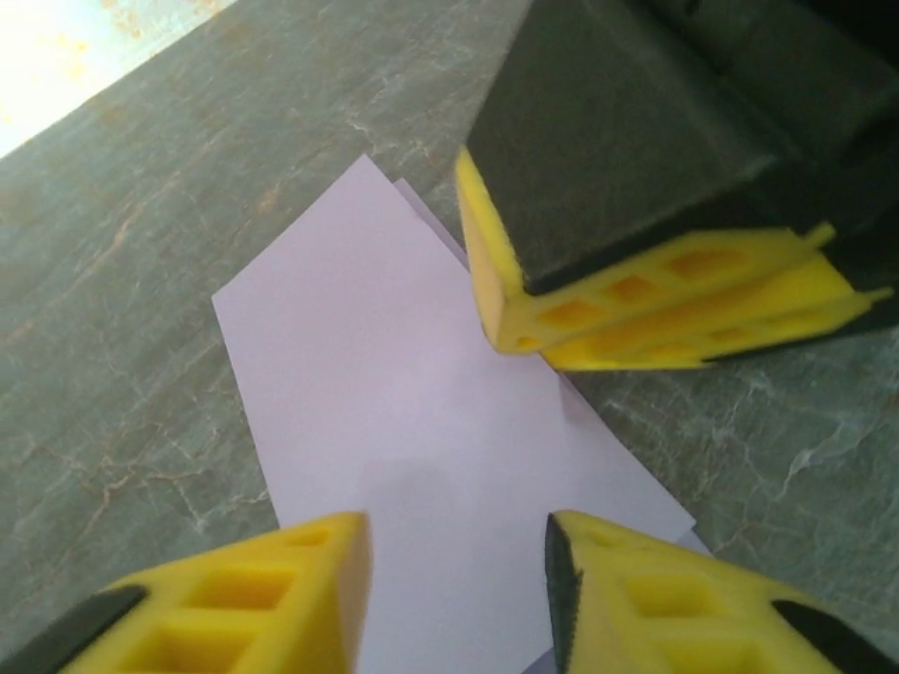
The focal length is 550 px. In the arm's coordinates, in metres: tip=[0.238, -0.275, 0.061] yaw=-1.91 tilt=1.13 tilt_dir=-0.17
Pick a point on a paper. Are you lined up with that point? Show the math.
Paper: at (381, 381)
Spot straight below the gripper: (524, 603)
Offset right in the picture: about -0.043 m
Offset up in the picture: about 0.072 m
Picture right, in the arm's axes = (cos(yaw), sin(yaw)) = (cos(-1.91), sin(-1.91)) = (-0.333, -0.943)
Picture up, in the arm's axes = (-sin(yaw), cos(yaw)) = (0.943, -0.333)
Move = offset right * picture right + offset up * picture up = -0.043 * (-0.333, -0.943) + 0.072 * (0.943, -0.333) = (0.082, 0.017) m
Goal = tip + move = (0.238, -0.275) + (0.082, 0.017) = (0.320, -0.258) m
Distance to move = sqrt(0.082^2 + 0.017^2) = 0.084 m
Lined up (within 0.02 m)? 0.084 >= 0.02, so no
